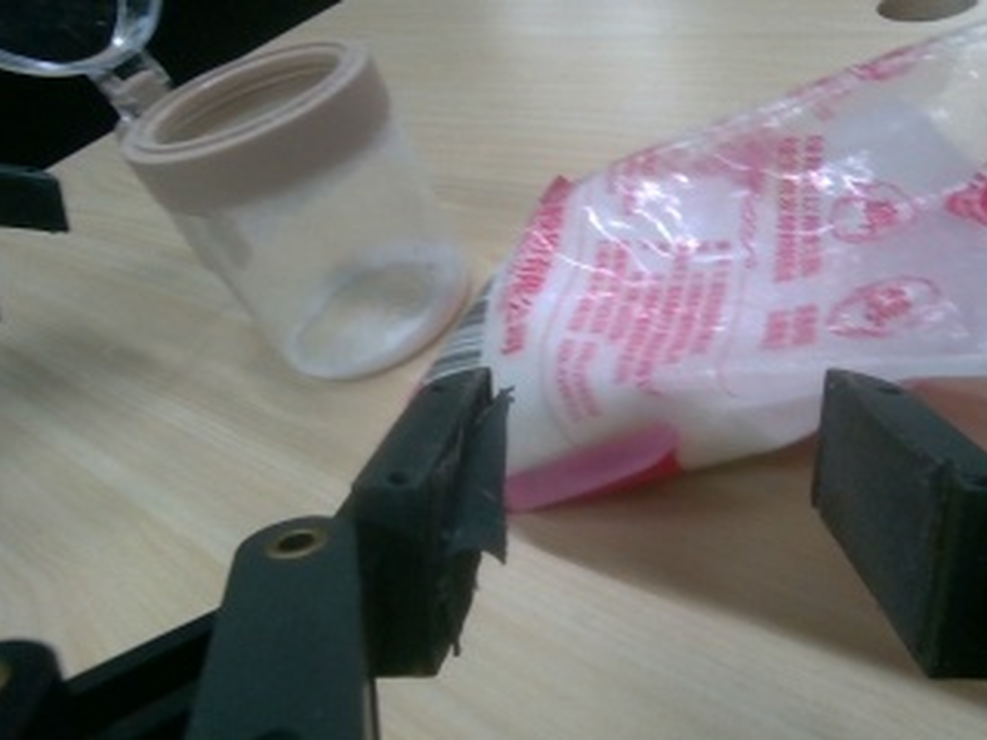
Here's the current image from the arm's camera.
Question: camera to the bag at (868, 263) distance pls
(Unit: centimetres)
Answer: 14.4 cm.

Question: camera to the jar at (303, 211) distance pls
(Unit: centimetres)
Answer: 19.8 cm.

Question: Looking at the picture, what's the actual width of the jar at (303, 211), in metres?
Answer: 0.074 m.

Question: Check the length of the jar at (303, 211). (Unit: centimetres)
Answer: 11.5 cm.

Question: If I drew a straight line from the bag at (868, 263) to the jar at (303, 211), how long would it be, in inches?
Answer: 6.2 in.

